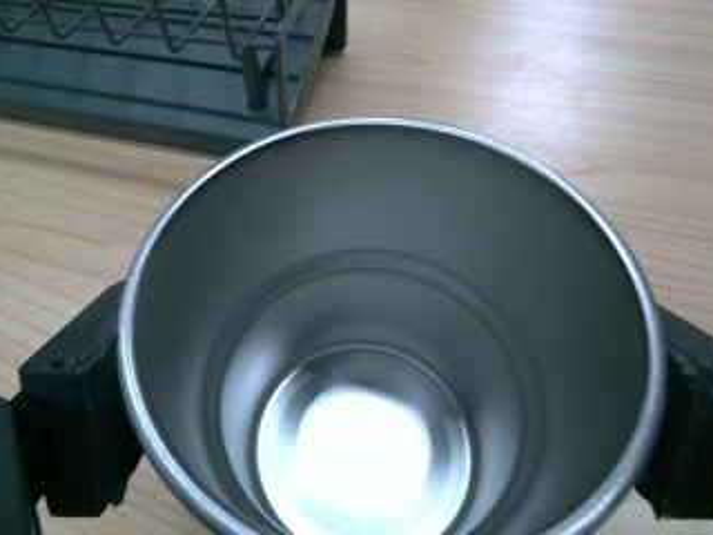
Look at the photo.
### Is the steel cup near x=386, y=335 more than 200 mm from where the picture was taken? (yes/no)
no

### What's the distance from my viewpoint to the point at x=54, y=415 (millimetres)? No need to be exact.
Depth: 62 mm.

### Figure out whether the point at x=397, y=203 or the point at x=310, y=366 is nearer the camera.
It looks like the point at x=397, y=203 is nearer.

### Distance, the steel cup near x=386, y=335 to the point at x=310, y=366 (millimetres)? No need to be exact.
The distance is about 20 mm.

